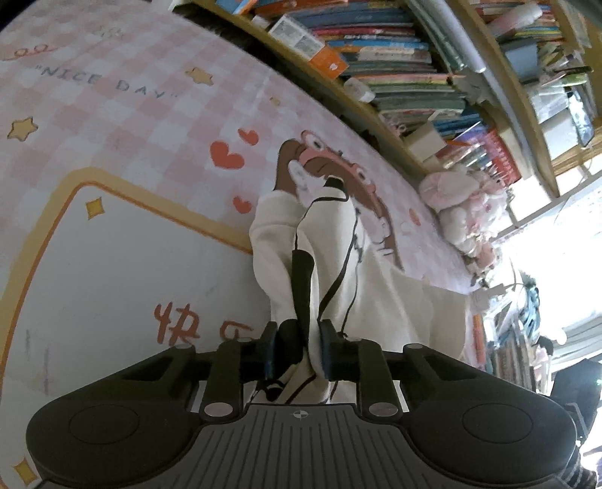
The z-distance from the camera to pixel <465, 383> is 0.065 m.
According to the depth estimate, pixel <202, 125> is 0.220 m from the camera.
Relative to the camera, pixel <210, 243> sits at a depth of 0.179 m.
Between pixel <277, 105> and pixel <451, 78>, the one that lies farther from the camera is pixel <451, 78>.
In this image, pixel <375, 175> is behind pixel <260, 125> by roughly 0.149 m.
